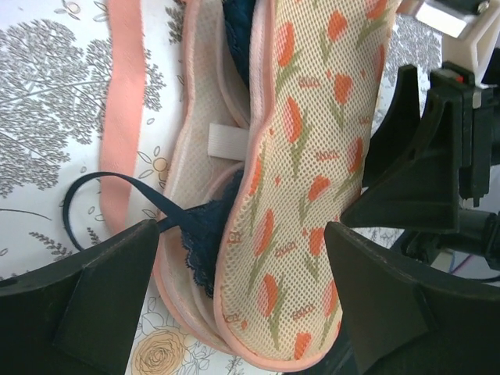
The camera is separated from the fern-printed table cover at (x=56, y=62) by 16.4 centimeters.
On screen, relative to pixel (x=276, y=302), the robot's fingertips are higher.
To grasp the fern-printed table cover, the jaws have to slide left.
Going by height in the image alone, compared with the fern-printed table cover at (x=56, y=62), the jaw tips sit lower.
